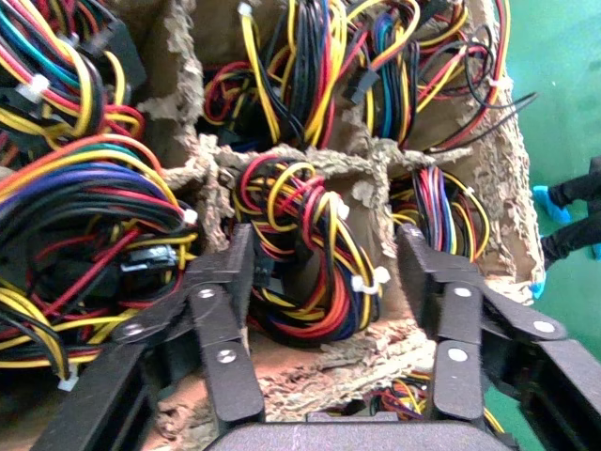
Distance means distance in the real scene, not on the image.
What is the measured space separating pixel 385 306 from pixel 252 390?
13.9 centimetres

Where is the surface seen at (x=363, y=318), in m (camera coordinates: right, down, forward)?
(0.027, 0.040, 0.176)

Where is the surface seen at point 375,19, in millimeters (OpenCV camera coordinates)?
(37, -101, 202)

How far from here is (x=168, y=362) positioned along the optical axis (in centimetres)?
10.1

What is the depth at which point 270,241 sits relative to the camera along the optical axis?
18.6cm

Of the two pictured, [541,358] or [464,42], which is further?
[464,42]

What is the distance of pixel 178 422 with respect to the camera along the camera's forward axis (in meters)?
0.13

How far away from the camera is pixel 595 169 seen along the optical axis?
2375 mm

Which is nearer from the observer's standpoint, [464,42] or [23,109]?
[23,109]

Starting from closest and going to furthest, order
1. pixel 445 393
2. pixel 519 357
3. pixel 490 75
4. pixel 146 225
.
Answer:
pixel 445 393 < pixel 519 357 < pixel 146 225 < pixel 490 75

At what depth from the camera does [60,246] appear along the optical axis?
0.465 ft

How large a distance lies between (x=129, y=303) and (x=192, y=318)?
0.200 ft

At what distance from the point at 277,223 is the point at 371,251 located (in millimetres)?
63

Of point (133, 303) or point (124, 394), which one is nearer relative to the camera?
point (124, 394)

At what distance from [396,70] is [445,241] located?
8.9 cm

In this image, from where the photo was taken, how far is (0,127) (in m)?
0.11

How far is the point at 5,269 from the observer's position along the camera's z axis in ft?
0.43

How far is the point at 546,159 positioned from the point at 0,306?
8.137 feet

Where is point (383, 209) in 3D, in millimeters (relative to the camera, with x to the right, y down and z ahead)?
(43, -8, 212)

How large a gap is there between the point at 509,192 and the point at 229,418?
23.6 cm

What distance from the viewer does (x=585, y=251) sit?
2.14 metres

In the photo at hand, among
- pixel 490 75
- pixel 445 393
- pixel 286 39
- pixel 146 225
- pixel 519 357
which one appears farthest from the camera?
pixel 490 75

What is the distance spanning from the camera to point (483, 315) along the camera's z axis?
10.9cm
